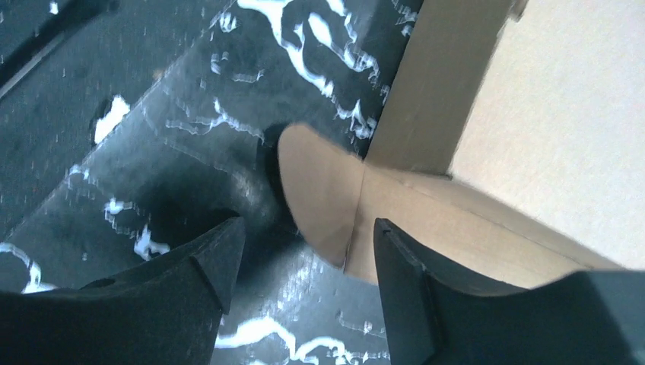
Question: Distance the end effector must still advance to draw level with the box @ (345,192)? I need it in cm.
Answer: Around 2.5 centimeters

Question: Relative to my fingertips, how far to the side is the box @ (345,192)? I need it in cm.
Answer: 2.0 centimeters to the right

